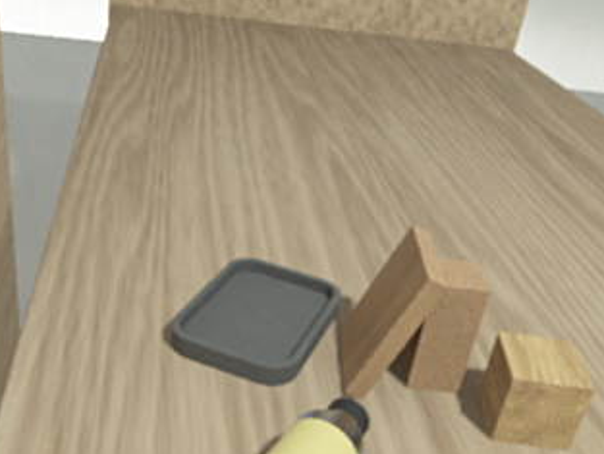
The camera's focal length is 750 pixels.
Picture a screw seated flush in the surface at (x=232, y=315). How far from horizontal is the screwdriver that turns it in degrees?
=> 90 deg
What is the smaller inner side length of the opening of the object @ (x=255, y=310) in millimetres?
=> 93 mm
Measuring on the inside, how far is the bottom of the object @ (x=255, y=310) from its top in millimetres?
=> 11 mm
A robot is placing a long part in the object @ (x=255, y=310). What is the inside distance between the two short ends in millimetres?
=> 132 mm
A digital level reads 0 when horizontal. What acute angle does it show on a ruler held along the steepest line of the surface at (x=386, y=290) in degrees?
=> 69 deg
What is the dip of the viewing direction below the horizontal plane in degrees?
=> 26 deg
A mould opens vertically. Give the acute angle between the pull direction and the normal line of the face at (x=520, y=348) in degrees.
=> 0 deg
